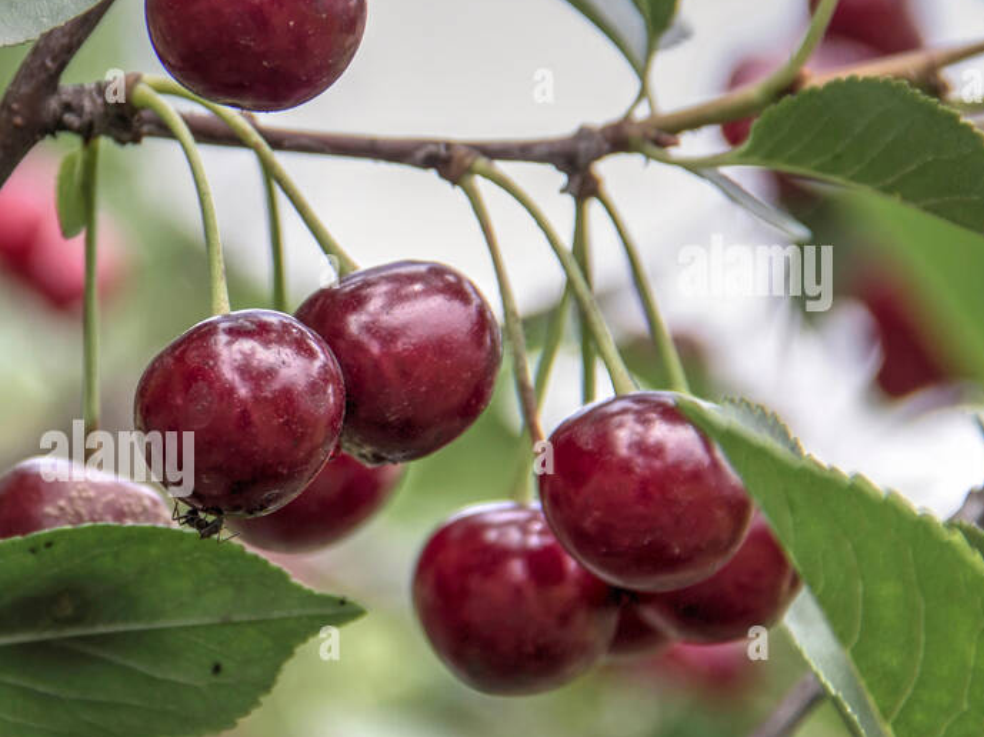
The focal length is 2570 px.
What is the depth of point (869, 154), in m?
0.24
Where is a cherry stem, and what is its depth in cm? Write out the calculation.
Location: (507, 324)
Endpoints: (470, 176), (526, 499)
Size in pixels = √((526 - 470)² + (499 - 176)²) = 328 px
Physical size ≈ 3.2 cm
Depth = focal length · physical size / size in pixels = 2570 · 3.2 / 328 = 25.1 cm
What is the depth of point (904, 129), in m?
0.23
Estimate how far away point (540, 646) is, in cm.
25.8
